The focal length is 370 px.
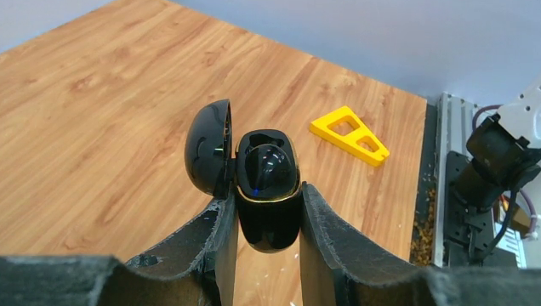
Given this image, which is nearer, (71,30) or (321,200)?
(321,200)

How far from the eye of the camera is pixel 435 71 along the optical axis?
0.784 m

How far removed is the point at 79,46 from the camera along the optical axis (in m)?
0.658

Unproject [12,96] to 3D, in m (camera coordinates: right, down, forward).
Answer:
(-0.381, -0.084, 0.540)

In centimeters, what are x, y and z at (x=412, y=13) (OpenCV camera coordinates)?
(28.5, -28.2, 72.9)

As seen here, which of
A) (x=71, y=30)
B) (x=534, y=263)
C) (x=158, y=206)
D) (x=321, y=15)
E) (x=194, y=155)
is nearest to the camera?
(x=194, y=155)

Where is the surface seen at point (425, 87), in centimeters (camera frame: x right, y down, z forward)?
(34.6, -14.7, 81.2)

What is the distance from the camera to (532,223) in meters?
0.555

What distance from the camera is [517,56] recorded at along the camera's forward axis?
708 mm

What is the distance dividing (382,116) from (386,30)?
208 millimetres

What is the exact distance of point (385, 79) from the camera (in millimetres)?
836

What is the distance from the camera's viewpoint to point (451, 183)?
583mm

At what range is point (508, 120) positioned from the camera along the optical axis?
469mm

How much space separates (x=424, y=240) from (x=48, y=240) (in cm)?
47.7

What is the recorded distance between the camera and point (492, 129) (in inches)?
19.18

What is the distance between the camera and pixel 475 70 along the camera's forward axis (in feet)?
2.467

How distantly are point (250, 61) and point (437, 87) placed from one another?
1.369 feet

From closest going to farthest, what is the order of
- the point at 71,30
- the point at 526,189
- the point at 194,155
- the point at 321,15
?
the point at 194,155, the point at 526,189, the point at 71,30, the point at 321,15

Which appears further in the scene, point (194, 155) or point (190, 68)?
point (190, 68)

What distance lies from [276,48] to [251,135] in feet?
2.282

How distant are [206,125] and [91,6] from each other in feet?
2.523

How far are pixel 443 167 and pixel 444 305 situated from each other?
0.643m

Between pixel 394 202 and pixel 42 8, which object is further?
pixel 42 8
